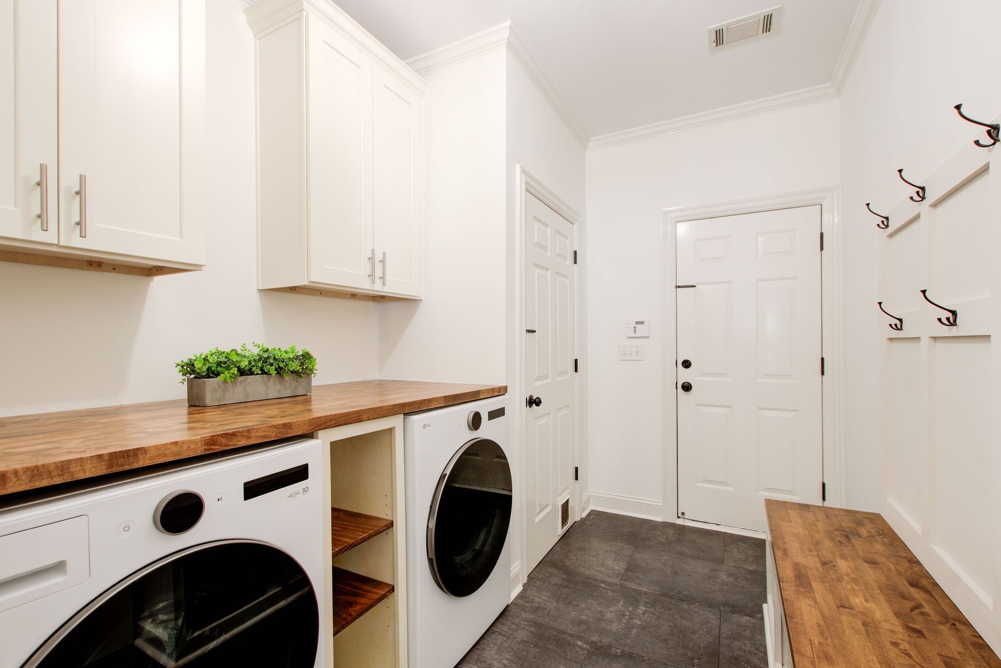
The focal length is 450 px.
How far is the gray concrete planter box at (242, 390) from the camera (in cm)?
141.1
